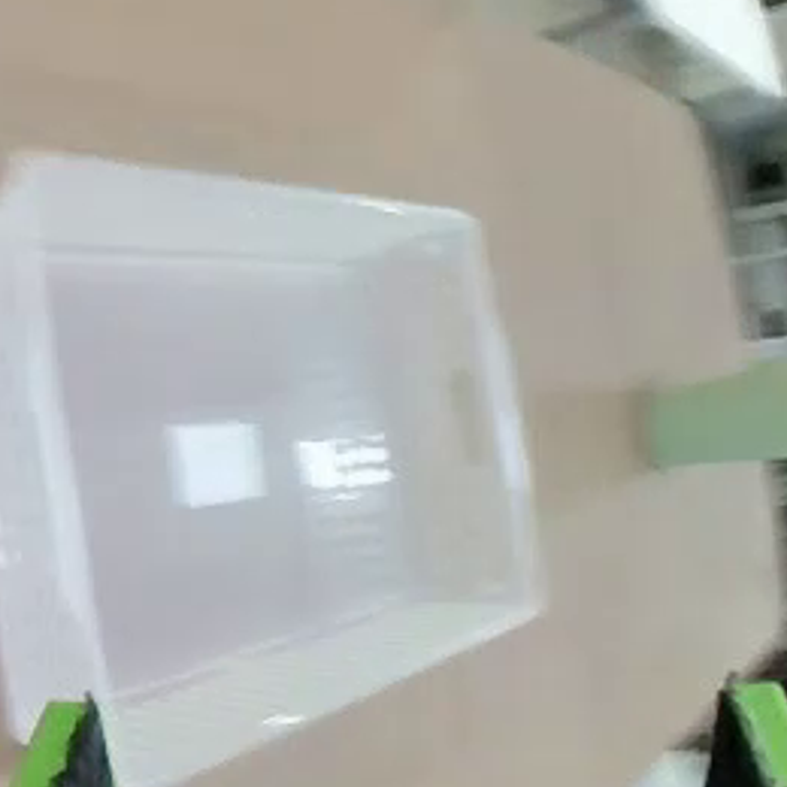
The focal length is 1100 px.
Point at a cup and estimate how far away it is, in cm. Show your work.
Location: (749, 413)
Opposite edges: (743, 370), (749, 461)
Apparent size = √((749 - 743)² + (461 - 370)²) = 91 px
True size ≈ 7.1 cm
Depth = focal length · true size / apparent size = 1100 · 7.1 / 91 = 85.8 cm
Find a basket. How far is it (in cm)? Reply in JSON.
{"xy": [228, 464], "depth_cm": 49.4}
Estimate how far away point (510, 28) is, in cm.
80.6
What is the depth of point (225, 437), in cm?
49.5
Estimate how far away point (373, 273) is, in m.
0.59
